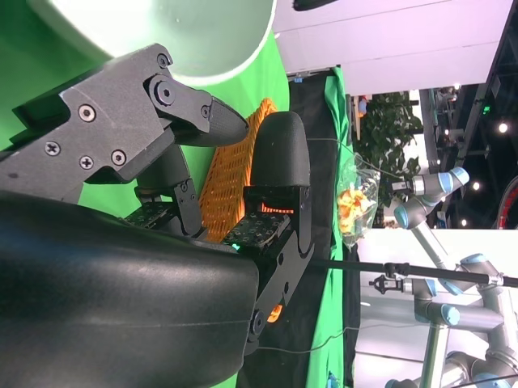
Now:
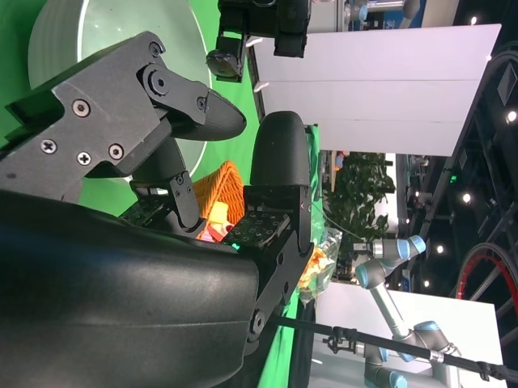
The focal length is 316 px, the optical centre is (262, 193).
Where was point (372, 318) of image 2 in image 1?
[417, 256]
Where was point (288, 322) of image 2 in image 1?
[337, 264]
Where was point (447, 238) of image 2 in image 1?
[483, 174]
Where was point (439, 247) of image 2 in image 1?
[475, 184]
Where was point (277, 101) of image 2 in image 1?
[290, 52]
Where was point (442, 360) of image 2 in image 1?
[501, 283]
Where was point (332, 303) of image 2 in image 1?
[372, 248]
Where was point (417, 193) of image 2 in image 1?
[446, 131]
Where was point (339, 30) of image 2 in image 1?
out of view
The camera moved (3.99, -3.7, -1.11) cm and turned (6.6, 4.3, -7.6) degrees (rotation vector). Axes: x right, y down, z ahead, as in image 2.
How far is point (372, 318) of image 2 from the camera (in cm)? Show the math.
Same point in image 1: (417, 256)
Lens distortion: small
With the camera's turn undone = (417, 256) rotated by (-6.6, -4.3, 7.6) degrees = (381, 311)
Shift in x = 381 - 372 = 9 px, too small to triangulate
Depth by eye ≈ 179.1 cm
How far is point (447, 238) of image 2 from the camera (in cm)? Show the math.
Same point in image 1: (483, 174)
Lens distortion: small
With the camera's turn undone = (483, 174) rotated by (-6.6, -4.3, 7.6) degrees = (449, 237)
Shift in x = 449 - 447 = 2 px, too small to triangulate
Depth by eye ≈ 524.5 cm
